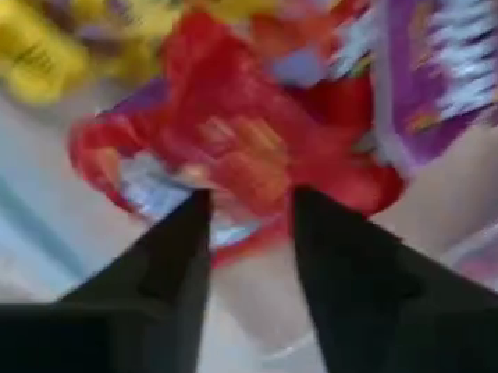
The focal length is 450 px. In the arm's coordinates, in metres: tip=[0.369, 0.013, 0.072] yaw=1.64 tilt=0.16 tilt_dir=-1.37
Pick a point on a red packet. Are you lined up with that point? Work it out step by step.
Red packet: pixel (217, 137)
Where the gripper would land: (264, 166)
Offset right in the picture ≈ -0.013 m
Offset up in the picture ≈ 0.008 m
Picture right, in the arm's axes = (cos(yaw), sin(yaw)) = (cos(1.64), sin(1.64)) = (-0.069, 0.998)
Picture up, in the arm's axes = (-sin(yaw), cos(yaw)) = (-0.998, -0.069)
Move = offset right * picture right + offset up * picture up = -0.013 * (-0.069, 0.998) + 0.008 * (-0.998, -0.069) = (-0.007, -0.014) m
New position = tip + move = (0.369, 0.013) + (-0.007, -0.014) = (0.362, -0.001) m
Length of the move = sqrt((-0.007)^2 + (-0.014)^2) = 0.016 m
Lined up (within 0.02 m)? 0.016 < 0.02, so yes
